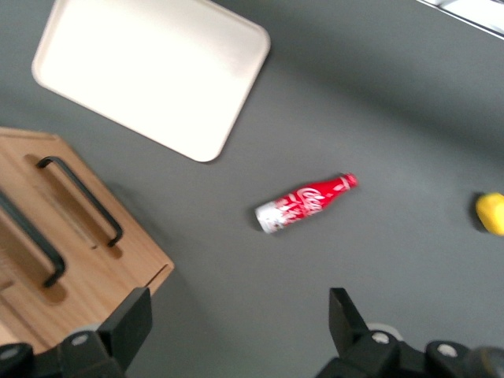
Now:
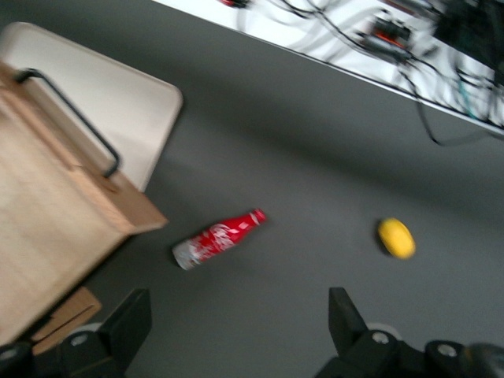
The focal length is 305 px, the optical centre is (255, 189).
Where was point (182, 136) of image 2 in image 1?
[267, 87]
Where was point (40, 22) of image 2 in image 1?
out of view
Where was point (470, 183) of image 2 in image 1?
out of view
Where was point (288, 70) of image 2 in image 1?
[393, 14]
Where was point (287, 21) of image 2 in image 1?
out of view
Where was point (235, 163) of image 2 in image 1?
[324, 121]
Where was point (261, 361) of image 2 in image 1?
hidden
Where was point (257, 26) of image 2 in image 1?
out of view
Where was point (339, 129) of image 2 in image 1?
[444, 88]
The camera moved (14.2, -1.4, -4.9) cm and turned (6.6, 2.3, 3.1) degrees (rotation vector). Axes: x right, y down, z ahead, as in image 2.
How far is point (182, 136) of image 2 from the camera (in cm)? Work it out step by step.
Same point in image 1: (267, 87)
Lens distortion: small
With the camera's turn undone = (267, 87) rotated by (-6.6, -2.3, -3.1) degrees = (250, 125)
Parallax in x = 250 - 182 = 68 px
Pixels from centre = 250 - 255 = -5 px
Depth = (focal length · move right - pixels from centre · move ahead) / parallax = (305 · 14.2 - (-5) · (-4.9)) / 68 = (4331 - 24.5) / 68 = 4306.5 / 68 = 63.3 cm
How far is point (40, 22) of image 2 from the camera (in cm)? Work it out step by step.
Same point in image 1: out of view, so can't triangulate
Depth ≈ 61.9 cm
